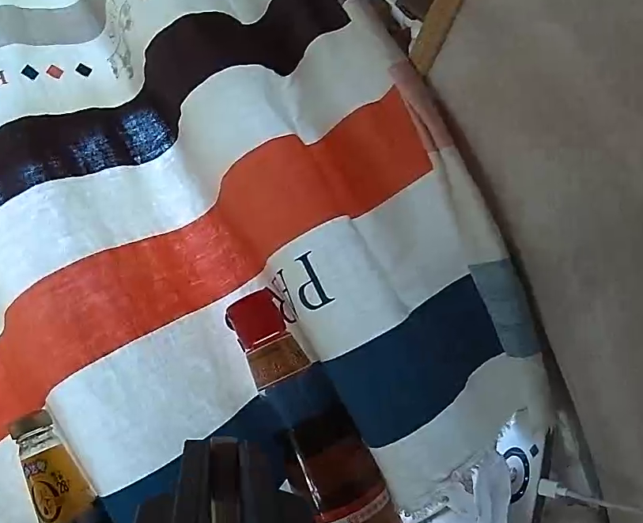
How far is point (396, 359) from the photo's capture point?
0.30 metres

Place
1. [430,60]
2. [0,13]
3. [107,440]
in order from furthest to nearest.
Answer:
[0,13] → [430,60] → [107,440]

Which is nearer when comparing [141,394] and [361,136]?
[141,394]

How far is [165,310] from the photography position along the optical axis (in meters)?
0.32

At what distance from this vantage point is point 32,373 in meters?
0.28

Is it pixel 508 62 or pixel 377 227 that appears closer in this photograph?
pixel 508 62

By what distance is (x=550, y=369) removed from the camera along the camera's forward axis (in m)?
0.31

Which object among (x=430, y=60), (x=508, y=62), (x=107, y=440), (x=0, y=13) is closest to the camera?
(x=508, y=62)

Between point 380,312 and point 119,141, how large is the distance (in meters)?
0.25

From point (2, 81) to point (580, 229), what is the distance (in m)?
0.42

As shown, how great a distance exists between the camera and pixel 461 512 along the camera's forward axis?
35.9cm

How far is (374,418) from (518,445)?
13.0 centimetres

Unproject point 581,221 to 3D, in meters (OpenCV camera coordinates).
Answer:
(0.146, -0.026, 0.242)

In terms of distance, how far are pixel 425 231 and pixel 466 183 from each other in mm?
50

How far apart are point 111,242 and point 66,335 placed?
0.07m

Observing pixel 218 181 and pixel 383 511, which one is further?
pixel 218 181

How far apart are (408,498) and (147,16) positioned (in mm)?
402

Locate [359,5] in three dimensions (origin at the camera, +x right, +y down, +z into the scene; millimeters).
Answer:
(35, -186, 321)

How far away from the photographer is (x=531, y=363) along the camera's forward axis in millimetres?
300

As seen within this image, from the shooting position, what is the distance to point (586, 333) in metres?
0.27

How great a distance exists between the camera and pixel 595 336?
259 mm

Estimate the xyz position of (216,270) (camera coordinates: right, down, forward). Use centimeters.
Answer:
(-8.0, 0.7, 36.6)

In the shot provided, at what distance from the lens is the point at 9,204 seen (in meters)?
0.28
